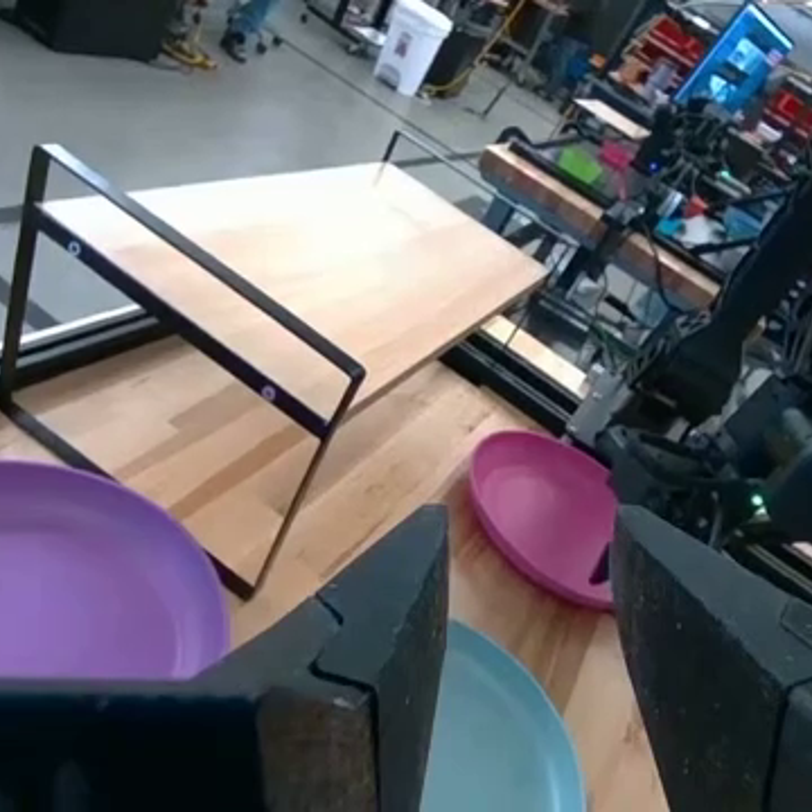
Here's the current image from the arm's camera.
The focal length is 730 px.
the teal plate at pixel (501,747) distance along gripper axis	24.3 centimeters
